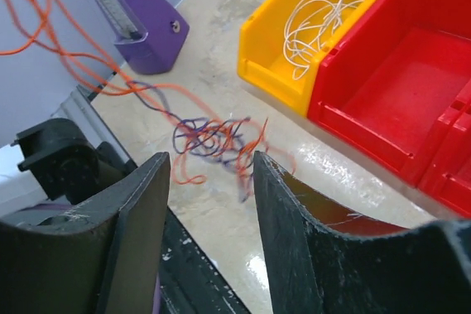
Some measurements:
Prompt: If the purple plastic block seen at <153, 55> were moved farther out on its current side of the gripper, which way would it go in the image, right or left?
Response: left

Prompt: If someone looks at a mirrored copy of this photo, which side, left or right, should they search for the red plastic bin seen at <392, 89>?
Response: left

